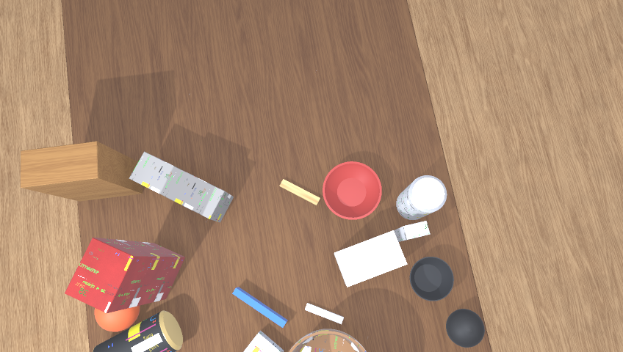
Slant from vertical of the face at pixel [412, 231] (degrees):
90
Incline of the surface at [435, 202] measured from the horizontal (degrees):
0
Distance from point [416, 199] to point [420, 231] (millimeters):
45
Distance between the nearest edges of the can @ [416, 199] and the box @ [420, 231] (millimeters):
11
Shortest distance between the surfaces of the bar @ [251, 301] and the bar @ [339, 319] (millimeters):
33
